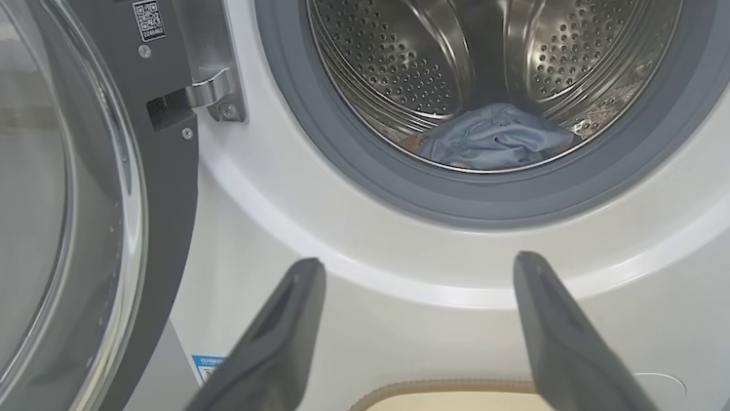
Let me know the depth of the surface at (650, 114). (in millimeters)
337 millimeters
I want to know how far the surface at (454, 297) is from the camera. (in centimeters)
42.9 centimeters
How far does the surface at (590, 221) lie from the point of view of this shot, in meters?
0.381 meters
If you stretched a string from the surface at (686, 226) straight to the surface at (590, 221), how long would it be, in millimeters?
80 millimeters
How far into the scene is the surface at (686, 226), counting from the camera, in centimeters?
36.2 centimeters
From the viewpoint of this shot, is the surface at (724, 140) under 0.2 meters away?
nope
